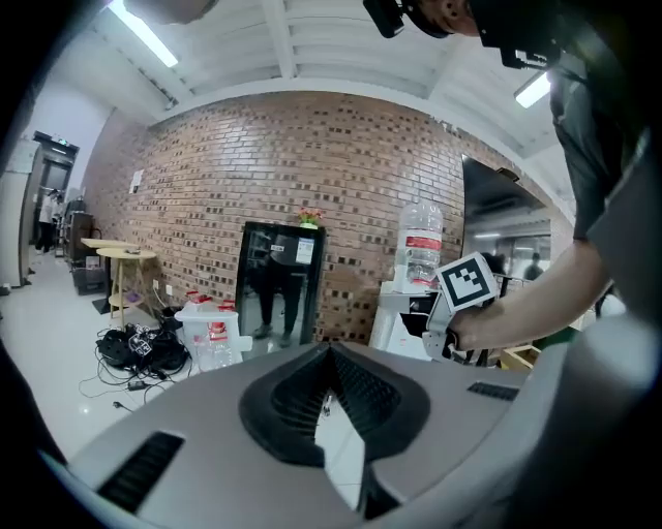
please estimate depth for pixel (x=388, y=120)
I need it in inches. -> About 44.0 in.
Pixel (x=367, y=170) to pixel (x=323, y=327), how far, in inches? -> About 51.7 in.
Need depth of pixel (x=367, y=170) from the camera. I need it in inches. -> About 44.9 in.
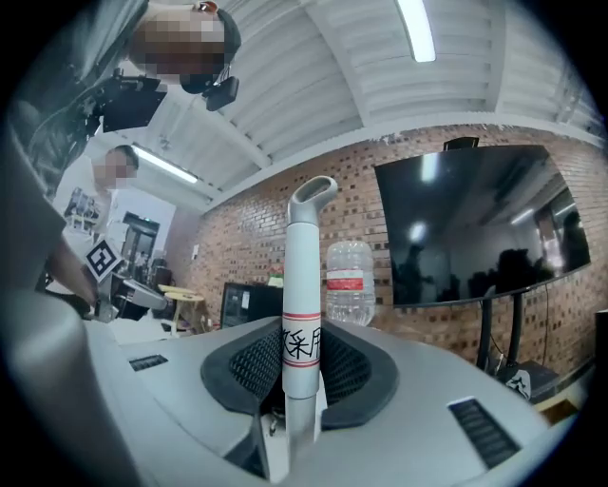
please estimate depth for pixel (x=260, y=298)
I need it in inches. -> About 36.7 in.
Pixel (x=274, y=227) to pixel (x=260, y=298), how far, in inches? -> About 34.4 in.
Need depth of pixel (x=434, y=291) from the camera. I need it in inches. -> About 17.2 in.
